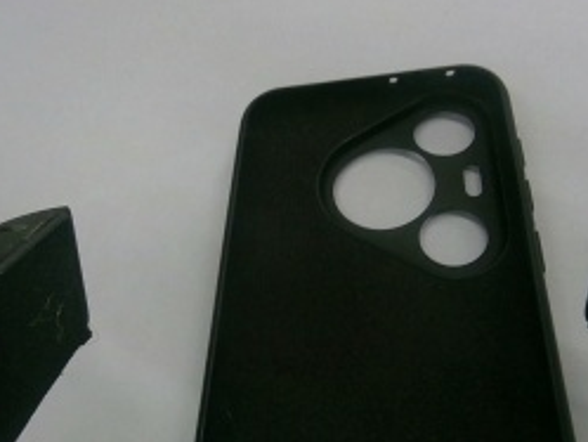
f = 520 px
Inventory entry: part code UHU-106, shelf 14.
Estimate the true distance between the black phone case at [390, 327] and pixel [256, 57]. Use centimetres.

11.7 cm

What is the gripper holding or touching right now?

Nothing that can be seen.

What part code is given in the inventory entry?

The part code is UHU-106.

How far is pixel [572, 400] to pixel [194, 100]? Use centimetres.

14.9 cm

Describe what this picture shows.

A black phone case with three round camera openings and a small slot lies on a pale surface, with a dark, angular gripper part at the left edge.

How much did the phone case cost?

The photo doesn't show a price, so I can't tell what it cost.

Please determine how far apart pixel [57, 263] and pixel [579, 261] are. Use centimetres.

11.5 cm

